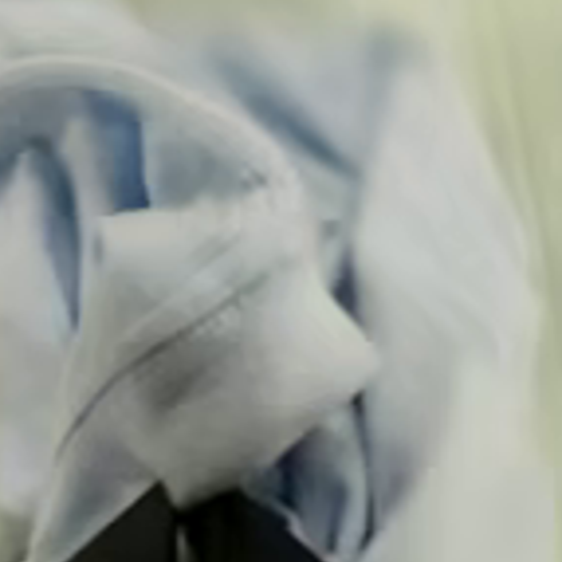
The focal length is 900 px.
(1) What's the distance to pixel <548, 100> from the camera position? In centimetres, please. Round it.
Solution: ~38cm.
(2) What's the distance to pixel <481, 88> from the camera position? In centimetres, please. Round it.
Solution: ~38cm.
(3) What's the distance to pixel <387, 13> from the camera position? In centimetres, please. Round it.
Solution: ~38cm.
